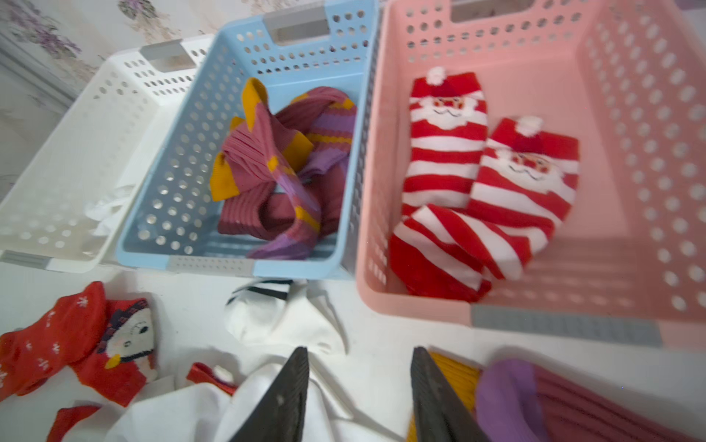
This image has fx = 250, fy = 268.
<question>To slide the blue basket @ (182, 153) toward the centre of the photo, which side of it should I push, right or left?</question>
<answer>Left</answer>
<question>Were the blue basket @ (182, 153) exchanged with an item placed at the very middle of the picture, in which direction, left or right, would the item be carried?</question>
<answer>Left</answer>
